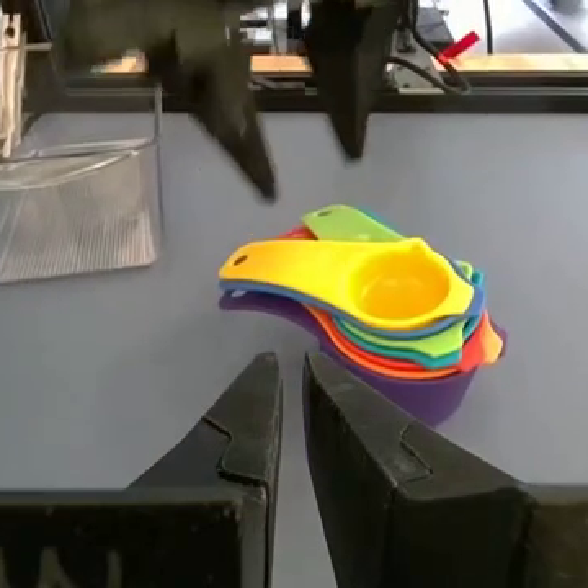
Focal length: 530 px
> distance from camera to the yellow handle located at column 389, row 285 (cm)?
Around 26.6 centimetres.
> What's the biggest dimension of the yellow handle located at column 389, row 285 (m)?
0.102 metres, roughly.
